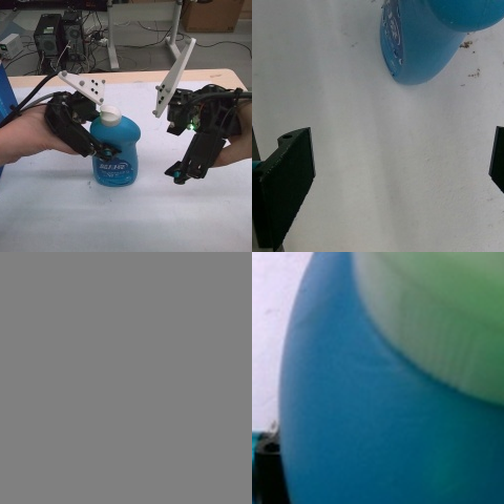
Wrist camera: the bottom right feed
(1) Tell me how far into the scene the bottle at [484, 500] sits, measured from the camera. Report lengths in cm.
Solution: 6.1 cm
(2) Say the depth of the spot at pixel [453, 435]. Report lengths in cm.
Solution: 6.2 cm
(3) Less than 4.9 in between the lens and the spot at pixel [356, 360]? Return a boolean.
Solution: true
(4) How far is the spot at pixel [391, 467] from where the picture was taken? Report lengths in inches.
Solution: 2.5 in
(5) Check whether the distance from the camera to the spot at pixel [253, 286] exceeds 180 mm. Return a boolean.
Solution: true
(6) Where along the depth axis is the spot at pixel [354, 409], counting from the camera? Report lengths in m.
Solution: 0.066 m
